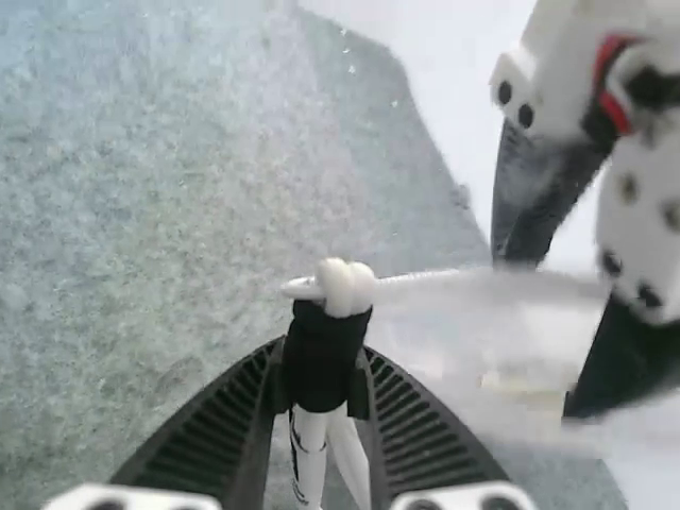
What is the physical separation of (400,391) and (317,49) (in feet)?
1.673

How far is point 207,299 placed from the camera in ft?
0.927

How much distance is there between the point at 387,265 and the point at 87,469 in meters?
0.258

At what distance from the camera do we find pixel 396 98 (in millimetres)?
597

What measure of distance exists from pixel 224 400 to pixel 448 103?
1.829 ft

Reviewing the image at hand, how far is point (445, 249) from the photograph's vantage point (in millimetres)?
471

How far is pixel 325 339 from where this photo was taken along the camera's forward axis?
11.7 centimetres

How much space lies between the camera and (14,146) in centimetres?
25.8

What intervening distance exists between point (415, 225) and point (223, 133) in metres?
0.197

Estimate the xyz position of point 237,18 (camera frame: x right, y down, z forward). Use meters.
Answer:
(-0.112, -0.233, 0.474)

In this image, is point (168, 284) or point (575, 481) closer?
point (168, 284)

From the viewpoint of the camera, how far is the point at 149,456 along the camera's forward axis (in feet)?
0.270

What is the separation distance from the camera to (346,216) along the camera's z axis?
40.8cm

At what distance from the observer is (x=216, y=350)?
0.269 m

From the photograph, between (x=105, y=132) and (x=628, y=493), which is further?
(x=628, y=493)

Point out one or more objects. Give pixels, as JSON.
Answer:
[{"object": "white knotted cord", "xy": [340, 285]}, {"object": "pouch", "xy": [499, 320]}]

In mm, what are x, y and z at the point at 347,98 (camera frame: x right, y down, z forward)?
(-3, -171, 521)

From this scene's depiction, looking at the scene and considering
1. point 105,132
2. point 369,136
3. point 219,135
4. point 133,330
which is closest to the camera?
point 133,330
